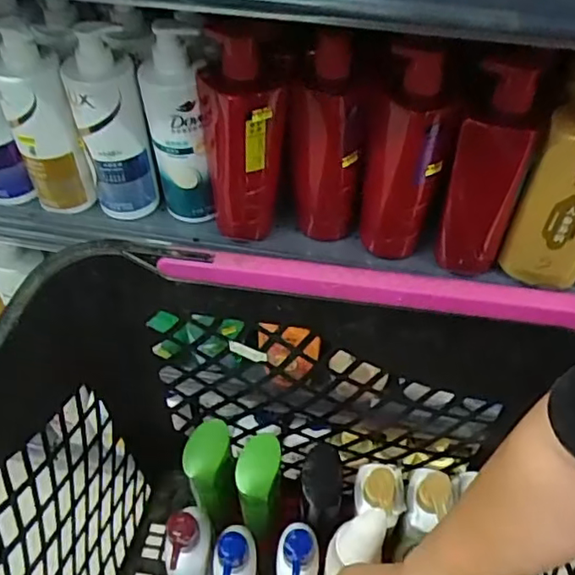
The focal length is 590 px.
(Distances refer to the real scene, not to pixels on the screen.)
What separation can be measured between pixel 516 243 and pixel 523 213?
0.039 m

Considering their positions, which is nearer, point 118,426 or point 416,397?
point 416,397

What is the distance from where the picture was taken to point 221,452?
677 mm

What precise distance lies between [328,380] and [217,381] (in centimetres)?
12.8

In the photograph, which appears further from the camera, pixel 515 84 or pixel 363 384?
pixel 363 384

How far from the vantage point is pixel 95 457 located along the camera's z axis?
0.676m

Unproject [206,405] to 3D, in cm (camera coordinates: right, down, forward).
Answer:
(-9.7, 14.1, 71.1)

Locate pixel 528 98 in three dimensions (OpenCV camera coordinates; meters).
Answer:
(0.216, -0.169, 0.530)

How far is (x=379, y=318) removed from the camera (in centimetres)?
55.9

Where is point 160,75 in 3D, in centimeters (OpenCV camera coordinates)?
(-12.4, -20.6, 57.7)

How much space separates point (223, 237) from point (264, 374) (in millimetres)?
172

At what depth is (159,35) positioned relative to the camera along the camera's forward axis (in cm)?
56.9

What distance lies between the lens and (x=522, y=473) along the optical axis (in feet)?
1.259

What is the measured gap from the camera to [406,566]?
50.2cm

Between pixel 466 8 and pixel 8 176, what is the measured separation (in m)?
0.544

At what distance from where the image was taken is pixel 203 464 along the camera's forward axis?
2.195 feet

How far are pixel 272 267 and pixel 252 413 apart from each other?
23.8cm

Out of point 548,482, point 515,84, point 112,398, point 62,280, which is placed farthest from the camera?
point 112,398

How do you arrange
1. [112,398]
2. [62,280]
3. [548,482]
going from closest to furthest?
[548,482], [62,280], [112,398]

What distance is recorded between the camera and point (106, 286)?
1.907 feet

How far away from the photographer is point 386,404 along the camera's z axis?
656 millimetres

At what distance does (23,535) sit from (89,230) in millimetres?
345

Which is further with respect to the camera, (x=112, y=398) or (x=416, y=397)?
(x=112, y=398)
